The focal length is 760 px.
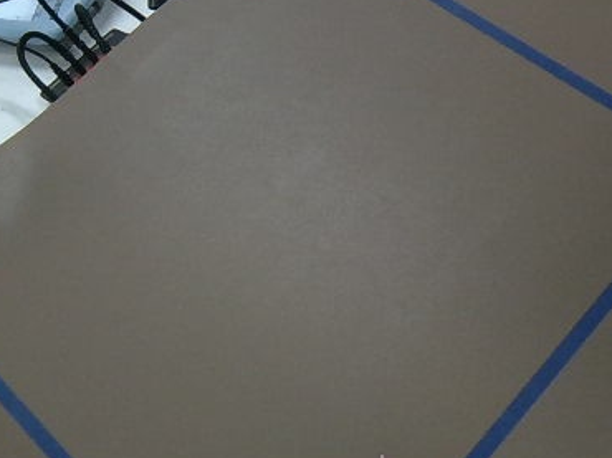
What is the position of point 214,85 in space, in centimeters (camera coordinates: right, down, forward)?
(-6.6, -10.4, 56.7)

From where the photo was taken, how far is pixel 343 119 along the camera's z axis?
0.530 m

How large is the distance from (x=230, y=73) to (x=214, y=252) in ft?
0.467

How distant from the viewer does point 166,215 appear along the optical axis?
1.730 ft

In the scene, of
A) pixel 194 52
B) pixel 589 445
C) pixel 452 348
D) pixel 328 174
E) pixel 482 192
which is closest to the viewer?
pixel 589 445

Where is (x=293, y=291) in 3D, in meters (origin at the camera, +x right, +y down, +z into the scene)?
(-0.008, 0.040, 0.481)

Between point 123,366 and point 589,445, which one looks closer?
point 589,445

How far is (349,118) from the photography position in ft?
1.737

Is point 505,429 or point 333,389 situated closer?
point 505,429

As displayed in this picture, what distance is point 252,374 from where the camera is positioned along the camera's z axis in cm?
46.3

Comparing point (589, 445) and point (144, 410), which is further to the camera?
point (144, 410)

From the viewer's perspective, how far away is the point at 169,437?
1.501 feet

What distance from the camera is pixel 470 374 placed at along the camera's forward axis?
17.05 inches

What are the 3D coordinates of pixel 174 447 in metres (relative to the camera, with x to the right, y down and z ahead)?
(-0.077, 0.129, 0.454)

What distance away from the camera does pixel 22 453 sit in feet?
1.553

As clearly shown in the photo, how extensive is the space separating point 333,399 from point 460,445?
0.258 feet

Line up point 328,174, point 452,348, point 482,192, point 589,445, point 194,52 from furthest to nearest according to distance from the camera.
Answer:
point 194,52
point 328,174
point 482,192
point 452,348
point 589,445

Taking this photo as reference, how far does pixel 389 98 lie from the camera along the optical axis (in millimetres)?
529

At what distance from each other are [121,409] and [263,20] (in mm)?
299

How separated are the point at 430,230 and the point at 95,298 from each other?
0.222m

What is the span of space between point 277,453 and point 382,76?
266 millimetres

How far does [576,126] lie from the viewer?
489 millimetres

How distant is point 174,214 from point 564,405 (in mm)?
280
